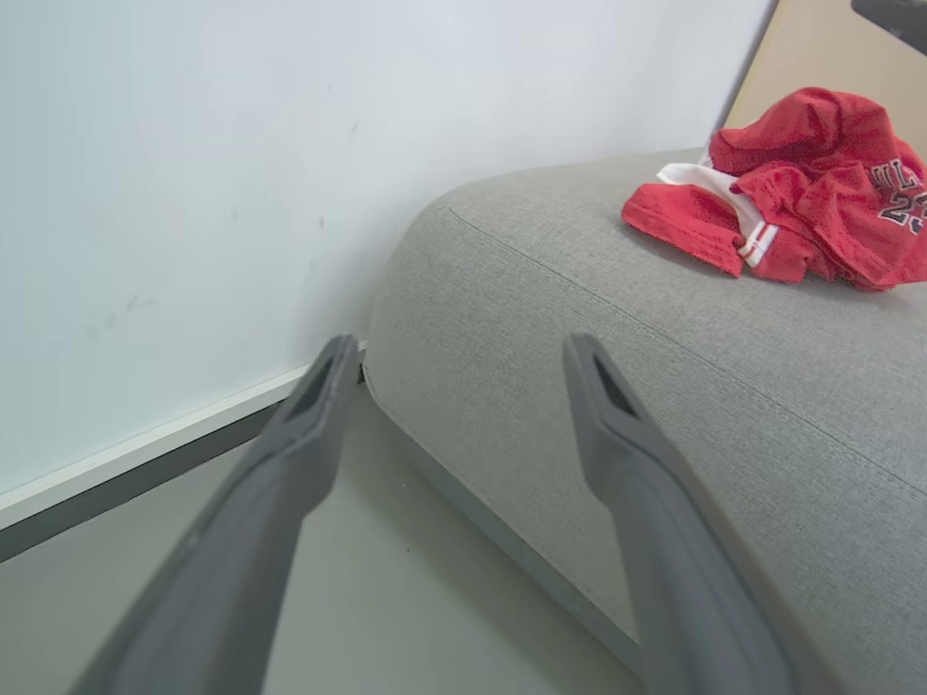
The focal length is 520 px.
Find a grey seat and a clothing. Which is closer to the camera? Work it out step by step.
Grey seat: pixel (852, 405), depth ≈ 30.6 cm
Clothing: pixel (805, 198), depth ≈ 36.8 cm
Compare the depths: 30.6 < 36.8
Answer: grey seat
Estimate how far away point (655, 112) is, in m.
0.92
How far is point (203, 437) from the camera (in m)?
0.53
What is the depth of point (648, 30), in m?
0.76
